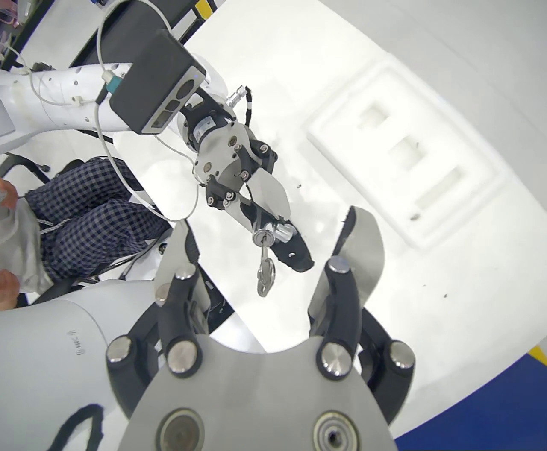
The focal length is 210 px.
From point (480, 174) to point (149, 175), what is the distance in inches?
27.61

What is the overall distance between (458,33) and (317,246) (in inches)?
52.50

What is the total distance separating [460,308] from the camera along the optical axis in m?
0.35

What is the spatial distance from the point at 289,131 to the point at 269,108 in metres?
0.07

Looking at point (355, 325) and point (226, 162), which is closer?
point (355, 325)

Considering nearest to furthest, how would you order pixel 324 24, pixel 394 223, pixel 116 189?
pixel 394 223 → pixel 324 24 → pixel 116 189

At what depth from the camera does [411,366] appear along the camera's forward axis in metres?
0.07

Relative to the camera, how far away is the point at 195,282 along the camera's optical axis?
0.09 meters

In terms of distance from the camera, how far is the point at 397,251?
1.259ft

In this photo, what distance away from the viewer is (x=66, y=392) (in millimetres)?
233

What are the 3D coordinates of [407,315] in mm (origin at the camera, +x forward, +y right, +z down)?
(378, 277, 182)

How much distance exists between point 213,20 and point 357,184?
1.758 ft

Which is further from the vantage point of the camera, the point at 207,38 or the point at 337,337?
the point at 207,38

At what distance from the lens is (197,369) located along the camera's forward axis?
5.6 centimetres

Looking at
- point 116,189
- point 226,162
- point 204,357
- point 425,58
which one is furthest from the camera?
point 425,58

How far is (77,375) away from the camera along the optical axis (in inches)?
10.01

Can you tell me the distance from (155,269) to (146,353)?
2.708ft

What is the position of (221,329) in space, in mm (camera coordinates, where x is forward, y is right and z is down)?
(737, -158, 395)

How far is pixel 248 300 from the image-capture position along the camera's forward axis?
17.99 inches

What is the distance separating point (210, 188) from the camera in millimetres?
213

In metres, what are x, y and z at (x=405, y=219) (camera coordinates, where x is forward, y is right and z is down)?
(0.348, 0.247, -0.003)

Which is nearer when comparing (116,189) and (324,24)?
(324,24)

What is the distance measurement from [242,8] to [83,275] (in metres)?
0.96
